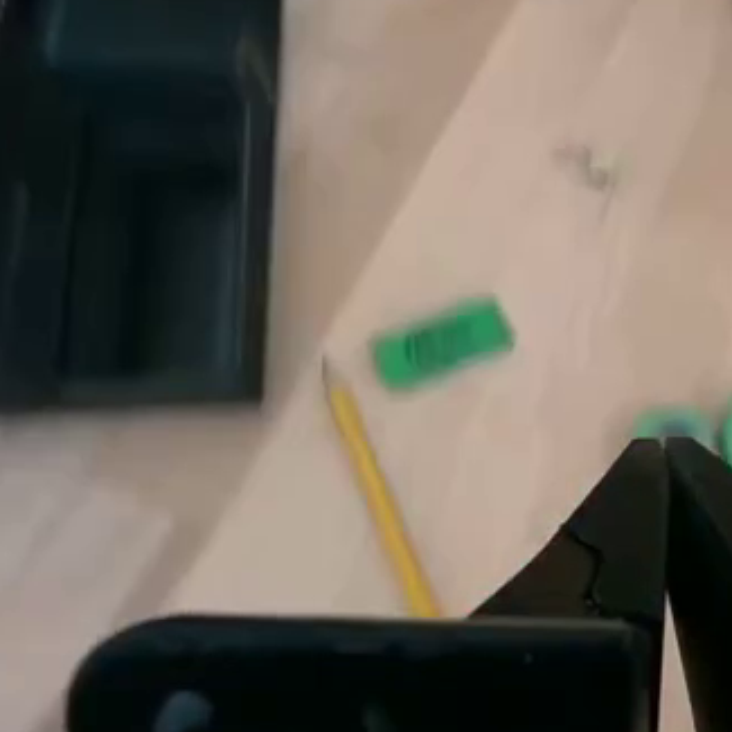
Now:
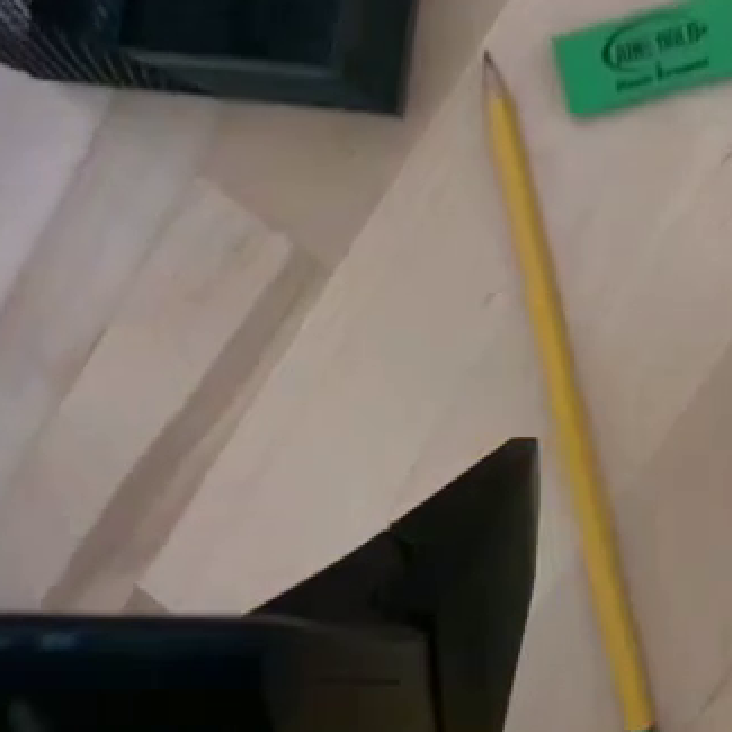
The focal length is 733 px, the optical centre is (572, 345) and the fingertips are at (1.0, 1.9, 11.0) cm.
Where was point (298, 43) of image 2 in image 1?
[180, 370]
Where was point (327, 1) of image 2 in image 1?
[202, 338]
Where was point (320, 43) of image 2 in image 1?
[199, 368]
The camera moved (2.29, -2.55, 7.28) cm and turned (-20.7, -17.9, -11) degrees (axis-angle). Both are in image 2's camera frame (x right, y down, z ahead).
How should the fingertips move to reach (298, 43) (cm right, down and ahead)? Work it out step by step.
In image 1: (180, 370)
Lens distortion: small
Corrected for the turn = (180, 370) rotated by (20.7, 17.9, 11) degrees = (452, 55)
Parallax in x = 452 − 298 = 154 px
Pixels from centre = 452 − 572 = -120 px
Depth = (focal length × move right − pixels from centre × move ahead) ÷ parallax = (733 × 2.29 − (-120) × 7.28) ÷ 154 = (1678.57 − (-873.6)) ÷ 154 = 2552.17 ÷ 154 = 16.6 cm
Right of the camera = (x − centre x) × depth ÷ focal length = (298 − 572) × 16.6 ÷ 733 = -6.2 cm
Down from the camera = (y − centre y) × depth ÷ focal length = (43 − 345) × 16.6 ÷ 733 = -6.8 cm
Offset = (right, down, depth) − fingertips = (-6.2, -6.8, 16.6) − (1.0, 1.9, 11.0) = (-7.2, -8.7, 5.6) cm
Between the fingers? no
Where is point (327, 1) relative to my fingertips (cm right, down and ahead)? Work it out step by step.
In image 1: (202, 338)
Lens distortion: small
Corrected for the turn = (202, 338) rotated by (20.7, 17.9, 11) degrees = (473, 24)
Parallax in x = 473 − 327 = 146 px
Pixels from centre = 473 − 572 = -99 px
Depth = (focal length × move right − pixels from centre × move ahead) ÷ parallax = (733 × 2.29 − (-99) × 7.28) ÷ 146 = (1678.57 − (-720.72)) ÷ 146 = 2399.29 ÷ 146 = 16.4 cm
Right of the camera = (x − centre x) × depth ÷ focal length = (327 − 572) × 16.4 ÷ 733 = -5.5 cm
Down from the camera = (y − centre y) × depth ÷ focal length = (1 − 345) × 16.4 ÷ 733 = -7.7 cm
Offset = (right, down, depth) − fingertips = (-5.5, -7.7, 16.4) − (1.0, 1.9, 11.0) = (-6.5, -9.6, 5.4) cm
Between the fingers? no
